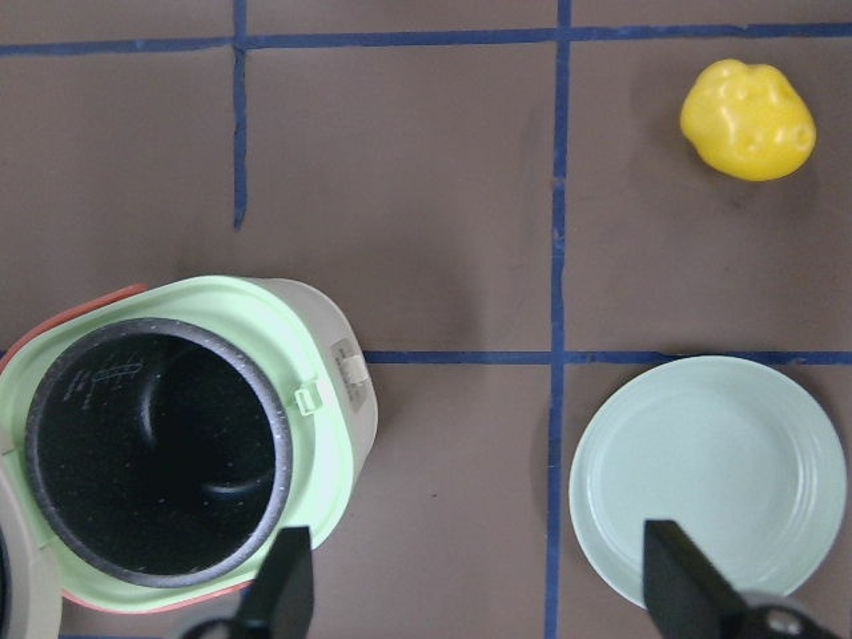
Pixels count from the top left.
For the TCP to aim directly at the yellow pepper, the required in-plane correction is 20 cm right and 17 cm up.
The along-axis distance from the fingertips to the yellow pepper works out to 27 cm.
